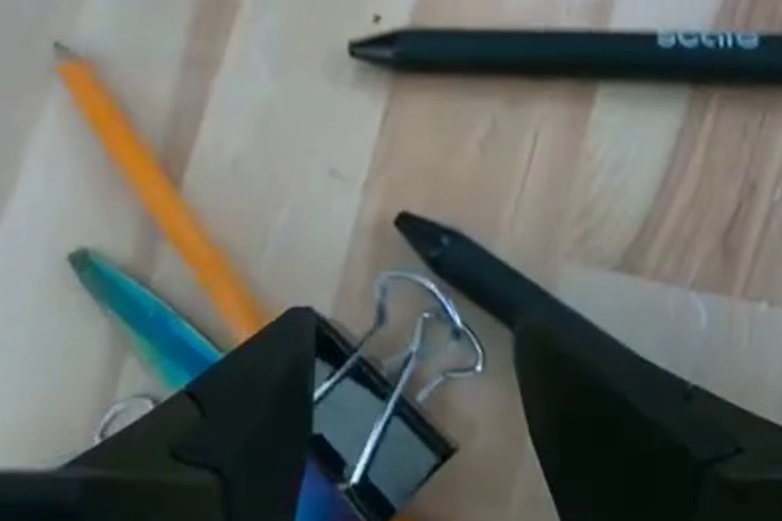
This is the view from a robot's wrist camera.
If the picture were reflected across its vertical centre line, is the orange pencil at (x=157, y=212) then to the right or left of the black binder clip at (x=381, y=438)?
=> Right
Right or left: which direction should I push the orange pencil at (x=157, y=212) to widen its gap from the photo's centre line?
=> Left
